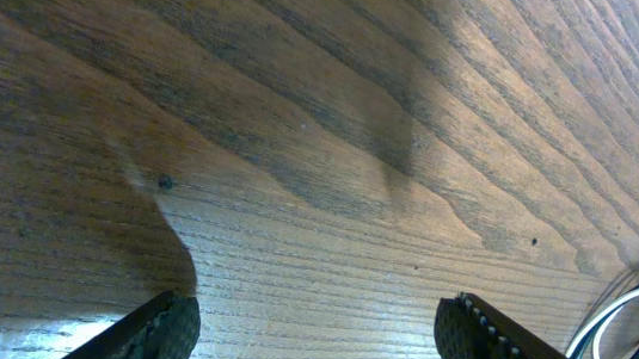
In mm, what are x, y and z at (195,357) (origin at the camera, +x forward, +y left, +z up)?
(107, 34, -49)

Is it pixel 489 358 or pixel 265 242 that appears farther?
pixel 265 242

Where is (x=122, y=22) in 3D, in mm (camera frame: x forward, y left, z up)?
(72, 37, 30)

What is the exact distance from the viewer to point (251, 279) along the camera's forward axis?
10.7 centimetres

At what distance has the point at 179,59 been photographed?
0.260ft

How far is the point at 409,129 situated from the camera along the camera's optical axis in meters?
0.11

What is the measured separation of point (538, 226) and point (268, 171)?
0.428 feet

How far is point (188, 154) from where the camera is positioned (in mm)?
87

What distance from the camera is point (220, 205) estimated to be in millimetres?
95

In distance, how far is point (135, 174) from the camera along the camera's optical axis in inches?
3.27

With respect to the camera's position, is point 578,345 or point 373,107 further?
point 578,345

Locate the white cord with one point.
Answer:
(619, 303)

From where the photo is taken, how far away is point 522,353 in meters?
0.07

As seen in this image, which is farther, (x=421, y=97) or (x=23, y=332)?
(x=421, y=97)

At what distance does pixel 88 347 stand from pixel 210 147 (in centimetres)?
4.5

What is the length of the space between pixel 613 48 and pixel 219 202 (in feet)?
0.52

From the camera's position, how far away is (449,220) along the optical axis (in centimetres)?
13.8

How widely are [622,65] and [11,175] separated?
0.20m
